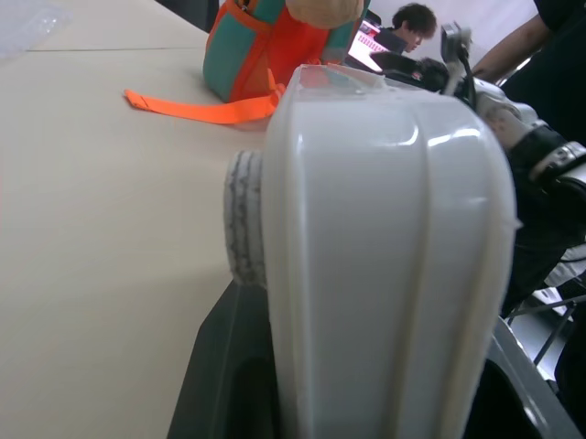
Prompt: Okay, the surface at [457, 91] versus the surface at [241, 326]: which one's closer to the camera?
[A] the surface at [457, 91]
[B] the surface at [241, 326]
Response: B

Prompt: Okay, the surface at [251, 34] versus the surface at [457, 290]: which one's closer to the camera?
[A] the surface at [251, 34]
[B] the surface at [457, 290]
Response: B

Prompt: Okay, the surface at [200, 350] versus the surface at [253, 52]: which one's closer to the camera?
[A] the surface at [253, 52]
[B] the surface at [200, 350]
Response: B

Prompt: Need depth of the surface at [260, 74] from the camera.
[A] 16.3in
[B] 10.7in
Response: A

